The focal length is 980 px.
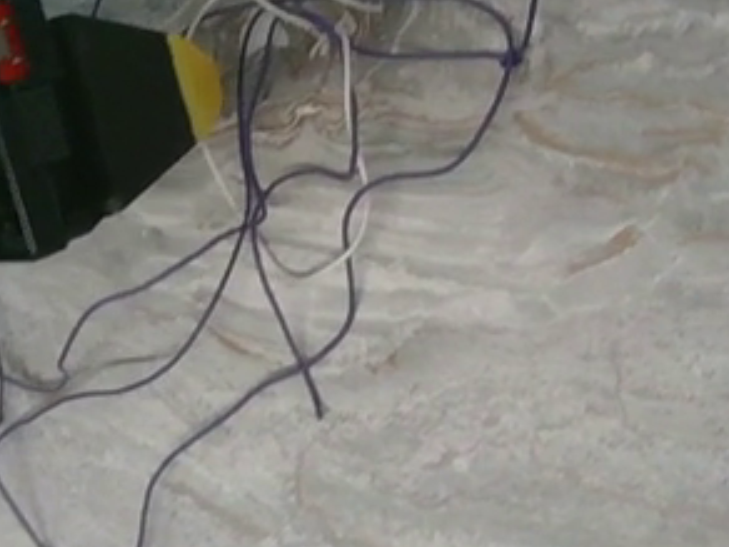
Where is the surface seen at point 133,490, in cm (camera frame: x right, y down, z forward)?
(-8.6, 7.9, 37.1)

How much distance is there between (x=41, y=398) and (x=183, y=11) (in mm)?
165

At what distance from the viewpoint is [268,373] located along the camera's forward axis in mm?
342

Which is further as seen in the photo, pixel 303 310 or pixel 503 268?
pixel 303 310

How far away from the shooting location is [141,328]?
37.2cm

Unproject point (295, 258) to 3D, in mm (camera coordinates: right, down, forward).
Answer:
(-24, -6, 338)

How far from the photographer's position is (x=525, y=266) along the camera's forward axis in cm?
29.7

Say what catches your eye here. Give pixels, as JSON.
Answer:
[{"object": "purple cables", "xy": [255, 211]}]

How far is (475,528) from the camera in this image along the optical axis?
0.997 feet

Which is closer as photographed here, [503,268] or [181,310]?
[503,268]

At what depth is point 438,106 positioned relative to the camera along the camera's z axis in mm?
313

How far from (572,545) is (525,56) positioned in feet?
0.473

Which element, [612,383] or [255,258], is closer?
[612,383]

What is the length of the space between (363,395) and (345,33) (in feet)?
0.401

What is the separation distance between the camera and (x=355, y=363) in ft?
1.067

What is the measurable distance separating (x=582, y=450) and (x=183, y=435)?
14.7cm

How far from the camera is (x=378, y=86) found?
1.062 feet

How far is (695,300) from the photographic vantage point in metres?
0.273
